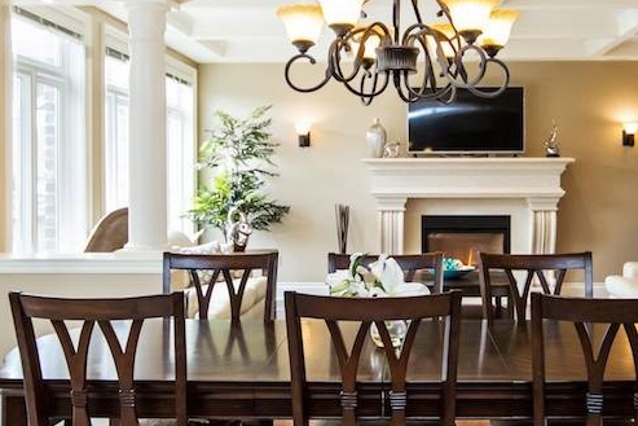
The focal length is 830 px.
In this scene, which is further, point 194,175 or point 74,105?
point 194,175

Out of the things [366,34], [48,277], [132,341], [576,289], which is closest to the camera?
[132,341]

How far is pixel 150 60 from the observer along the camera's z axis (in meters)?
4.14

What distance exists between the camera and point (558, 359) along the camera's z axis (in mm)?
2383

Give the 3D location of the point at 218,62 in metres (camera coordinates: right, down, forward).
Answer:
(-1.04, -1.56, 8.64)

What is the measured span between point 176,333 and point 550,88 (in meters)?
6.79

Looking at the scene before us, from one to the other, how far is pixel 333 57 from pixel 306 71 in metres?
5.82

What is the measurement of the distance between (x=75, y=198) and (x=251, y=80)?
3234 millimetres

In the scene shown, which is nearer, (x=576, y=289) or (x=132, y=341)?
(x=132, y=341)

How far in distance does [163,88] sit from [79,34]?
6.15 ft

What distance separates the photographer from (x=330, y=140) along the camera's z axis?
854cm

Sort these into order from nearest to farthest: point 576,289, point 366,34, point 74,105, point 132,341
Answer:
point 132,341 < point 366,34 < point 74,105 < point 576,289

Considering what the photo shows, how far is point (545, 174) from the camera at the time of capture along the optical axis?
7.96 metres

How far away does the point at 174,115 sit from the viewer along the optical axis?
8.16 meters

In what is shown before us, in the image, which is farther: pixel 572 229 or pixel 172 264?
pixel 572 229

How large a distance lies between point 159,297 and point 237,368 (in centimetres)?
42

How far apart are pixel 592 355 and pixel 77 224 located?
4.44 metres

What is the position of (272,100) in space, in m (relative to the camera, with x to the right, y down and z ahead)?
(-0.47, -1.17, 8.60)

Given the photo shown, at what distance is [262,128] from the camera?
856 cm

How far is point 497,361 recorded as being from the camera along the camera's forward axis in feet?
7.89

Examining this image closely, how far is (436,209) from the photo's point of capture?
8263 millimetres

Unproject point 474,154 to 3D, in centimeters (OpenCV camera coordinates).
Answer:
(155, -58, 816)

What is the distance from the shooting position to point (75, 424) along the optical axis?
2.25 meters
